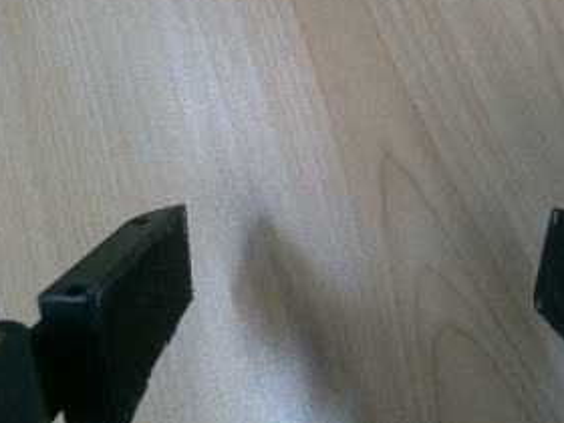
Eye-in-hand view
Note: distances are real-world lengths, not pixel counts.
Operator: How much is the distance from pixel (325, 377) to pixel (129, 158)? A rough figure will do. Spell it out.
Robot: nine centimetres
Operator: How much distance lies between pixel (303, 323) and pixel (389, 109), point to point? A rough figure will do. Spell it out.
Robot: six centimetres
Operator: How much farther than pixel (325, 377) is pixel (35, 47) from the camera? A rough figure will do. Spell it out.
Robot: three centimetres
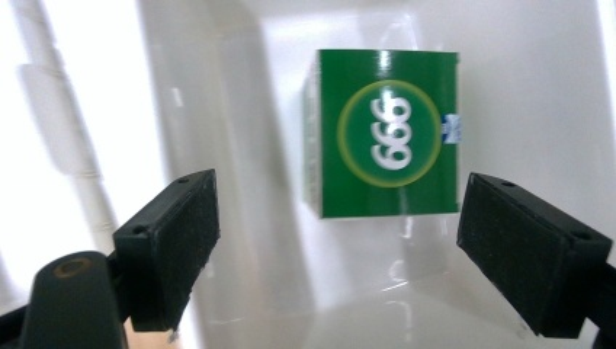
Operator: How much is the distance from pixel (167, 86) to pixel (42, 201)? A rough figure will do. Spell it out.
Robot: twelve centimetres
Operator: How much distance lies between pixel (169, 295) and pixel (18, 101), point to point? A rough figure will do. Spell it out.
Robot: twenty-three centimetres
